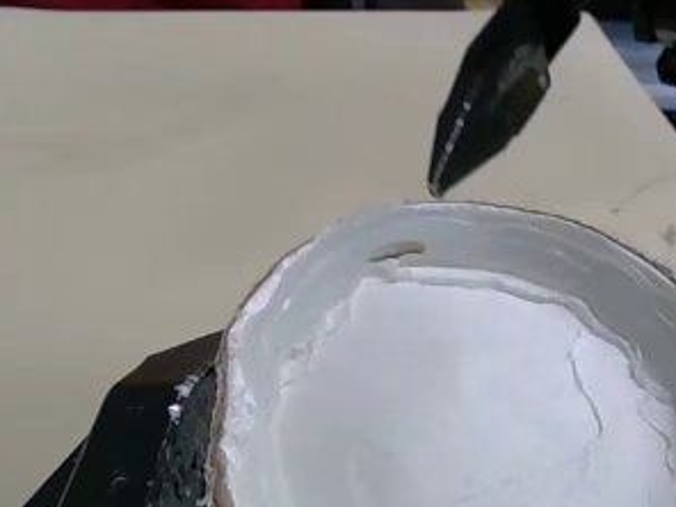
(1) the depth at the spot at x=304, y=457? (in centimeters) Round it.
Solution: 8 centimeters
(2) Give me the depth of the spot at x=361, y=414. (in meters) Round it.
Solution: 0.08 meters
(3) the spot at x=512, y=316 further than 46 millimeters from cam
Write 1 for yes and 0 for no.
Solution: 1
